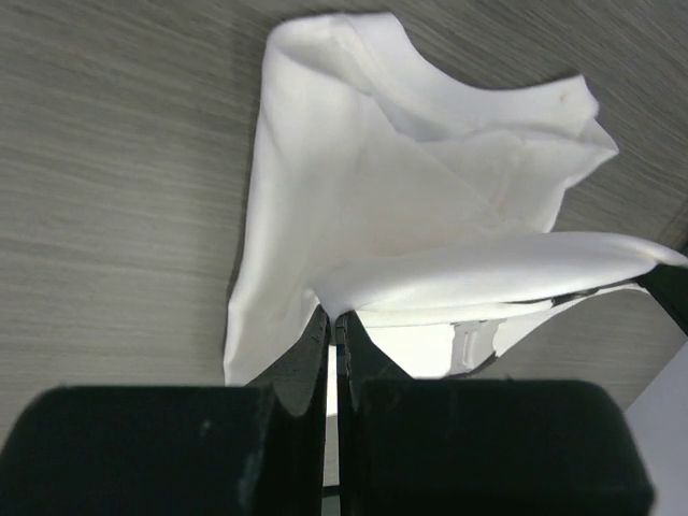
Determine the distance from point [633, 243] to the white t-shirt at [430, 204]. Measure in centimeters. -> Approx. 11.9 centimeters
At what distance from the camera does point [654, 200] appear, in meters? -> Approx. 0.392 meters
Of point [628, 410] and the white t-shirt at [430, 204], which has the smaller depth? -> The white t-shirt at [430, 204]
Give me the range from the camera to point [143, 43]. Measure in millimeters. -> Approx. 185 millimeters
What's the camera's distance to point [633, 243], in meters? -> Approx. 0.233 meters
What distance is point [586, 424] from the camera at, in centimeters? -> Approx. 3.2 centimeters
